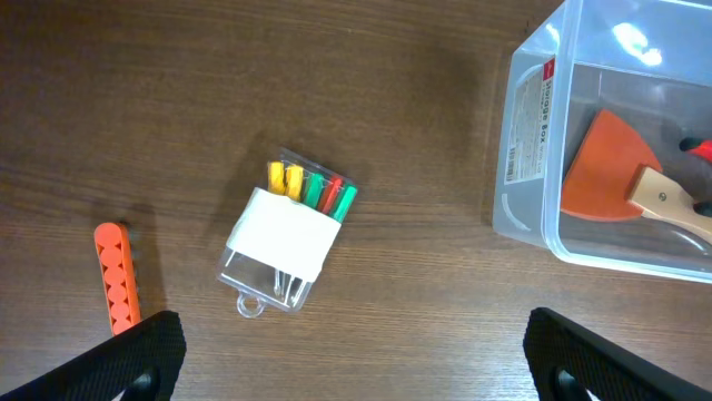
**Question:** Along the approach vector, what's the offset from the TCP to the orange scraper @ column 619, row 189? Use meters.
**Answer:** Counting only the direction the gripper points, the orange scraper @ column 619, row 189 is ahead of the jaw tips by 0.213 m.

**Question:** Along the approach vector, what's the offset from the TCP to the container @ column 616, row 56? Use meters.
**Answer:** Counting only the direction the gripper points, the container @ column 616, row 56 is ahead of the jaw tips by 0.255 m.

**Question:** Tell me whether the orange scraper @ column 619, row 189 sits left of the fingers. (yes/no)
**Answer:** No

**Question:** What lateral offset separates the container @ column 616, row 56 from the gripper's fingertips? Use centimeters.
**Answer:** Laterally, the container @ column 616, row 56 lies away from the gripper tips by 21.9 cm to the right.

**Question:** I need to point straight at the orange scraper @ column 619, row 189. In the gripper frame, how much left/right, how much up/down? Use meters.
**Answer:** To center the orange scraper @ column 619, row 189 on the tool axis, the gripper moves 0.227 m to the right and 0.055 m down.

